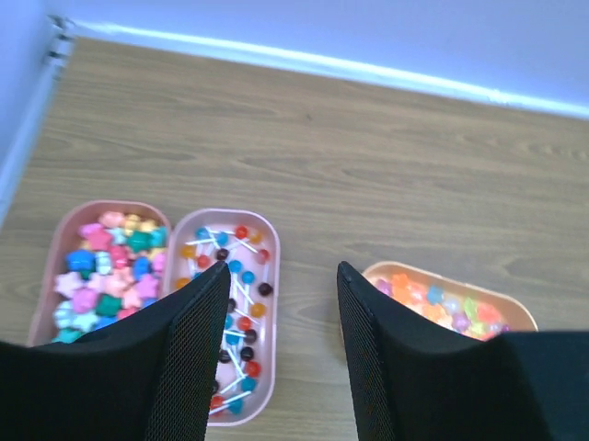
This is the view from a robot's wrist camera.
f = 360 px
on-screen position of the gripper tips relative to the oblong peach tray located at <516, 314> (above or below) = above
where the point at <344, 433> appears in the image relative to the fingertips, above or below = below
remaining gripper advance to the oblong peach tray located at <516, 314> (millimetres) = 84
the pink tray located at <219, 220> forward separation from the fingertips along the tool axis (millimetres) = 161
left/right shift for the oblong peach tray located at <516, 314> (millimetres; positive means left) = -234
